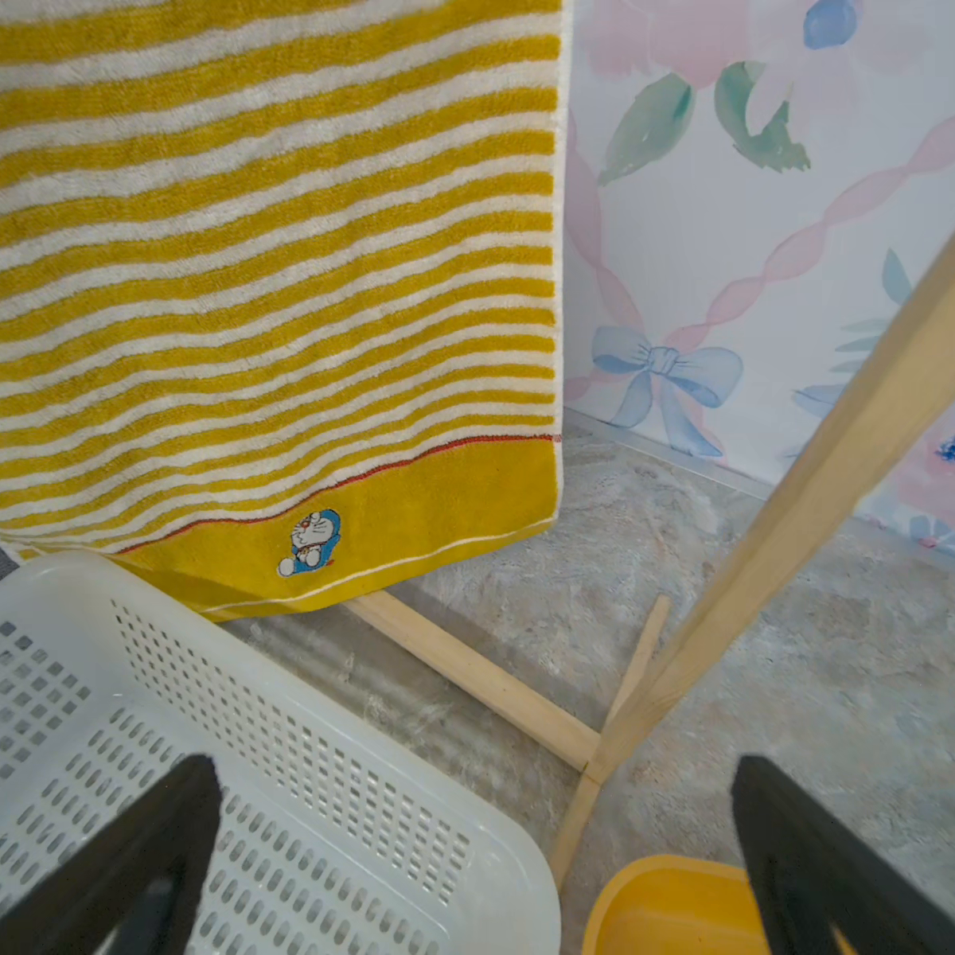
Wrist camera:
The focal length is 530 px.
Measured at the fingertips, my distance to the yellow bin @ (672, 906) is 30 cm.
To reach the striped towel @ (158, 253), the hand has to go left.
Projected onto the approach axis, the distance from the fingertips to the striped towel comes to 17 cm.
To be aimed dead at the striped towel, I should move in my camera view up.
